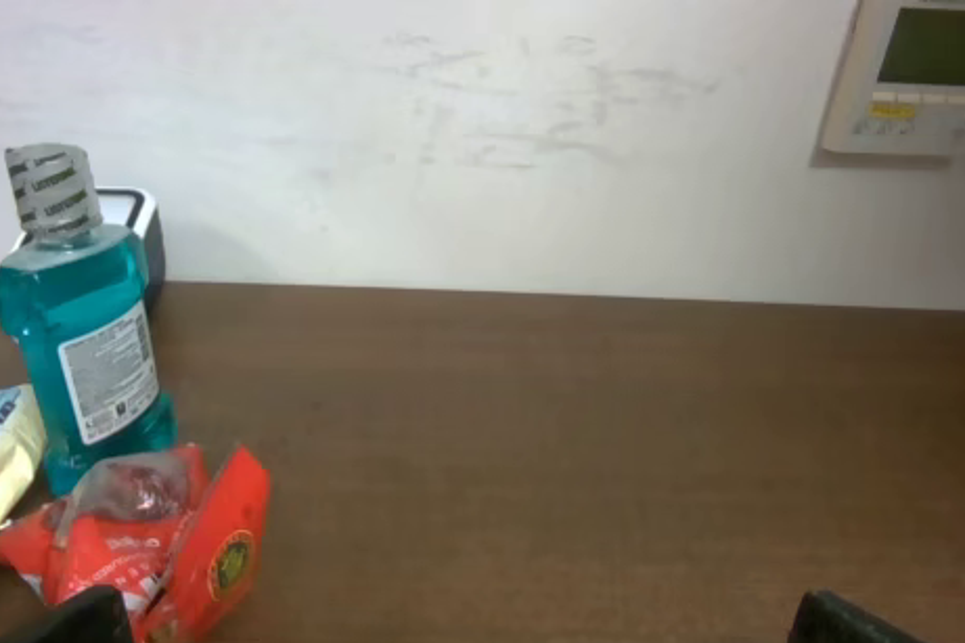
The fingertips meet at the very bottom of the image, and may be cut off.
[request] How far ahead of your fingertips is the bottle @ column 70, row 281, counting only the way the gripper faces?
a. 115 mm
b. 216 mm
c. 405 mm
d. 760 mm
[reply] b
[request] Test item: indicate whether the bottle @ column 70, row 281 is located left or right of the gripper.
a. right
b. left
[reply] b
